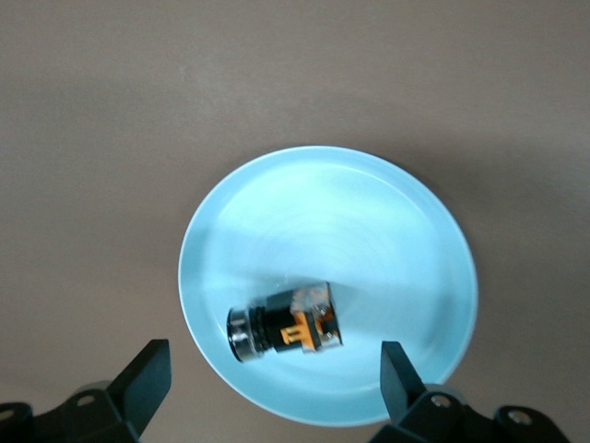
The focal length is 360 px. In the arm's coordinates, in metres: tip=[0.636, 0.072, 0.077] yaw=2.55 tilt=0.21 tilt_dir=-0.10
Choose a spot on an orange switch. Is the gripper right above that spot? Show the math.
Orange switch: at (286, 331)
Where the gripper would land: (294, 318)
Gap right in the picture ≈ -0.005 m
Gap up in the picture ≈ -0.008 m
Picture right, in the arm's axes = (cos(yaw), sin(yaw)) = (cos(2.55), sin(2.55)) = (-0.830, 0.558)
Picture up, in the arm's axes = (-sin(yaw), cos(yaw)) = (-0.558, -0.830)
Move = gap right × picture right + gap up × picture up = -0.005 × (-0.830, 0.558) + (-0.008) × (-0.558, -0.830) = (0.009, 0.004) m
New position = tip + move = (0.636, 0.072) + (0.009, 0.004) = (0.645, 0.076) m
Length of the move = √(0.009² + 0.004²) = 0.010 m
Lined up (within 0.02 m)? 0.010 < 0.02, so yes
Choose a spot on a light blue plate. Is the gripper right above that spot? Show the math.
Light blue plate: at (387, 231)
Where the gripper would land: (294, 318)
Gap right in the picture ≈ 0.053 m
Gap up in the picture ≈ 0.047 m
Picture right, in the arm's axes = (cos(yaw), sin(yaw)) = (cos(2.55), sin(2.55)) = (-0.830, 0.558)
Picture up, in the arm's axes = (-sin(yaw), cos(yaw)) = (-0.558, -0.830)
Move = gap right × picture right + gap up × picture up = 0.053 × (-0.830, 0.558) + 0.047 × (-0.558, -0.830) = (-0.070, -0.009) m
New position = tip + move = (0.636, 0.072) + (-0.070, -0.009) = (0.566, 0.063) m
Length of the move = √((-0.070)² + (-0.009)²) = 0.071 m
Lined up (within 0.02 m)? 0.071 ≥ 0.02, so no
